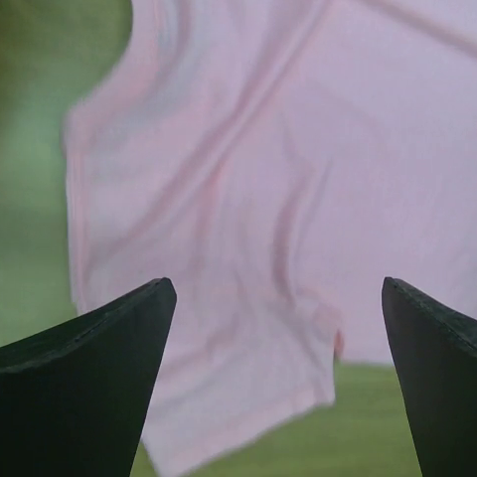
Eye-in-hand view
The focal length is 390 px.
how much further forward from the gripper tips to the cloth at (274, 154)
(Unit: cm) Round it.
Around 16 centimetres to go.
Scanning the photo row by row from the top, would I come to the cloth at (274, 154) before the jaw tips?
Yes.
